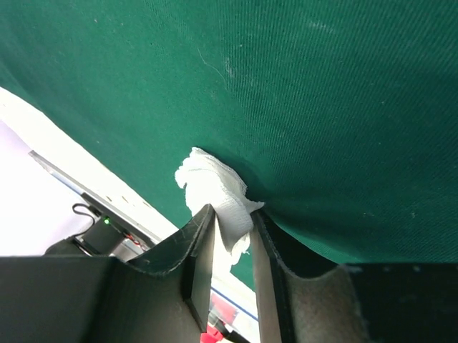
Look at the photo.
What lateral correction lines the TCP up with the small white gauze square seen at (215, 187)?
Answer:
Left: 8 millimetres
